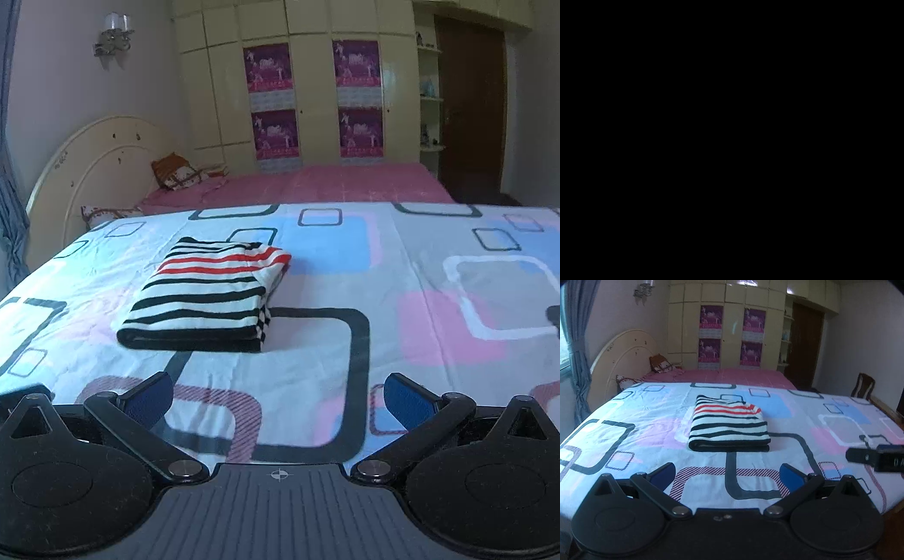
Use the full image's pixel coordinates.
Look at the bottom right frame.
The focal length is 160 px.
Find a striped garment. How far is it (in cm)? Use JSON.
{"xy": [728, 426], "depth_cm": 43.7}
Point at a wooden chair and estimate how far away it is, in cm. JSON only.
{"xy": [863, 387], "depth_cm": 185.7}
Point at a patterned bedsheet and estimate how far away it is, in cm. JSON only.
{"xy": [646, 420], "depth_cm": 49.6}
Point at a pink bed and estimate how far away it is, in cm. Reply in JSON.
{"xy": [732, 377], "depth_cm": 186.7}
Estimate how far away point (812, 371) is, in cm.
326.5
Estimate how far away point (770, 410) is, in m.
0.645
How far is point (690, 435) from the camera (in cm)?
41.6
